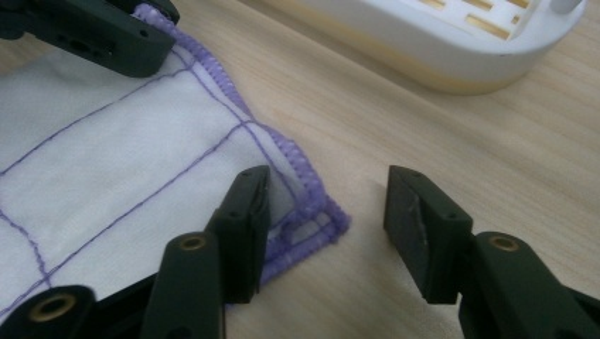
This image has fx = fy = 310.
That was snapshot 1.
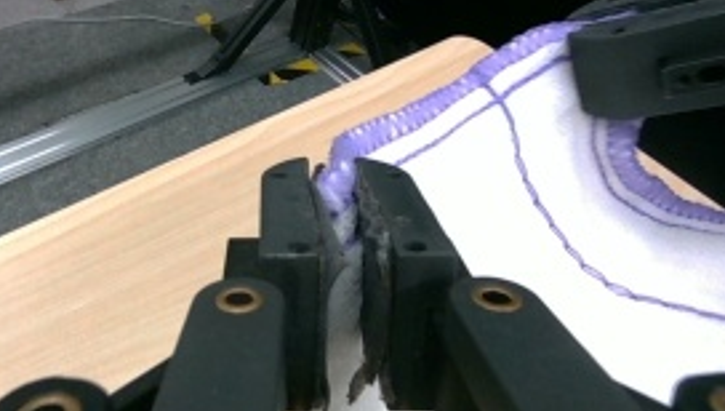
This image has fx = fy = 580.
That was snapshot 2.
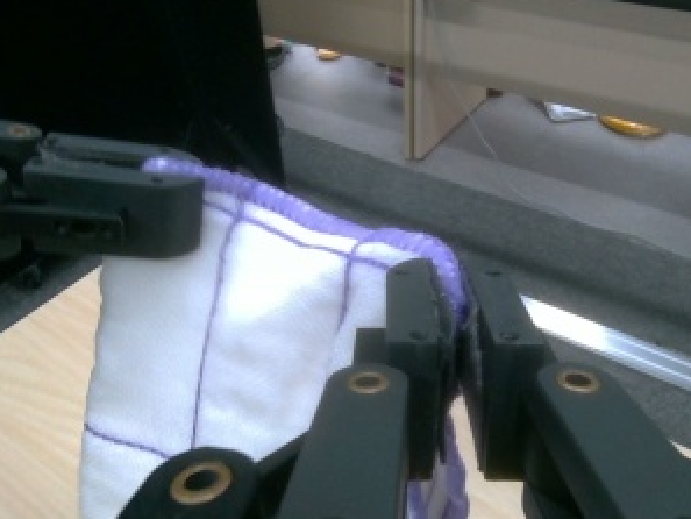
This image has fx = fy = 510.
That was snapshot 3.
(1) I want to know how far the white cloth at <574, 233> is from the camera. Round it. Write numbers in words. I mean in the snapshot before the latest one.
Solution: Six inches
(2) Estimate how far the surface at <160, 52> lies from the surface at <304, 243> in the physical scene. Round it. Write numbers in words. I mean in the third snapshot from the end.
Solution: Three inches
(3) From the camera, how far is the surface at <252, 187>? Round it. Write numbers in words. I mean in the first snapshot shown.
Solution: Three inches
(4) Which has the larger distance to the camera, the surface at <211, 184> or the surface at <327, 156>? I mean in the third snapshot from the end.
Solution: The surface at <327, 156>
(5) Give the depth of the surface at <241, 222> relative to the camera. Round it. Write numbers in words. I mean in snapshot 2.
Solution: Thirteen inches
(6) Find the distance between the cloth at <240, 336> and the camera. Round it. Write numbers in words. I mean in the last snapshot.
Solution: Five inches
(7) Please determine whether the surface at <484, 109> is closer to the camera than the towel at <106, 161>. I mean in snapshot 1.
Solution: No
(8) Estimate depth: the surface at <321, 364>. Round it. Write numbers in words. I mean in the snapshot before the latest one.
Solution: Three inches
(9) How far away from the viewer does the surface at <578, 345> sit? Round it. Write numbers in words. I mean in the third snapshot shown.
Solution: Forty-six inches
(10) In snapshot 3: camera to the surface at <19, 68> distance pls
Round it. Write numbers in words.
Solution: Forty-five inches
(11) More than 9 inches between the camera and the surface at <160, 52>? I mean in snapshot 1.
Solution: No
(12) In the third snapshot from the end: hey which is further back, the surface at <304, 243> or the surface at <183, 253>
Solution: The surface at <304, 243>
